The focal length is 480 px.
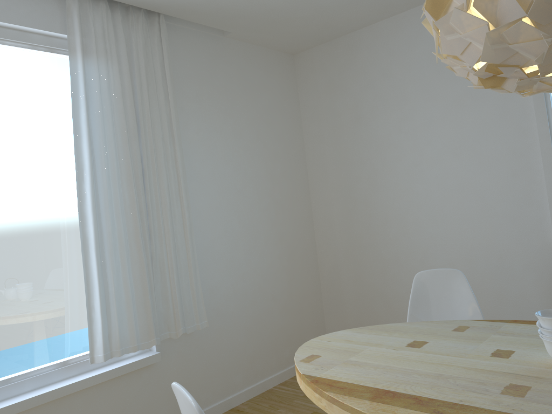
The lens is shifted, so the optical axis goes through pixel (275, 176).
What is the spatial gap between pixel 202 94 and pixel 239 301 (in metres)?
1.53

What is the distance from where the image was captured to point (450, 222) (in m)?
3.41

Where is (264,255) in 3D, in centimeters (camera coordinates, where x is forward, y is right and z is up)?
(373, -9, -61)

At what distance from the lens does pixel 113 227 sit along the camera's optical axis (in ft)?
8.91

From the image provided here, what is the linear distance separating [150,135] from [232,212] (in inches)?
34.5

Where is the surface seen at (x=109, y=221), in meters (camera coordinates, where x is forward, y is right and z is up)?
(2.70, -0.94, -0.25)

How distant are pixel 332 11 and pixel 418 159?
1.26 metres

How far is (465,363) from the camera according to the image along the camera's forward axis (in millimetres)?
1650

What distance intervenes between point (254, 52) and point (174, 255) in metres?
1.86

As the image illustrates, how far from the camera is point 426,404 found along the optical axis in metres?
1.36

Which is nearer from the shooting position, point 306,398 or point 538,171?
point 538,171

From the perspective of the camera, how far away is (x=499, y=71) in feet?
4.60

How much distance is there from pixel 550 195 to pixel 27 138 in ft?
10.1

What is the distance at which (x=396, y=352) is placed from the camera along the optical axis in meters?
1.85

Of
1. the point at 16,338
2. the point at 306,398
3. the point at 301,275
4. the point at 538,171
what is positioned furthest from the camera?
the point at 301,275

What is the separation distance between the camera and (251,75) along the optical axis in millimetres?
3884

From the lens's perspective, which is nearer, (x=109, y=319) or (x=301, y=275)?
(x=109, y=319)

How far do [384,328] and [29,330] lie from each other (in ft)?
5.97

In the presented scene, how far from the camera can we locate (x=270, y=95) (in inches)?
158

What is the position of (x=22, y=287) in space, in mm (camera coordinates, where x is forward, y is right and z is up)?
(2504, -1331, -581)

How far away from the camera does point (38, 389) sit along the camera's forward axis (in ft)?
8.04

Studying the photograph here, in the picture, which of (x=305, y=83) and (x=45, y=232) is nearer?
(x=45, y=232)

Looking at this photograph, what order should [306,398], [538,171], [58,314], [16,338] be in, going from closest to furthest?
[16,338]
[58,314]
[538,171]
[306,398]
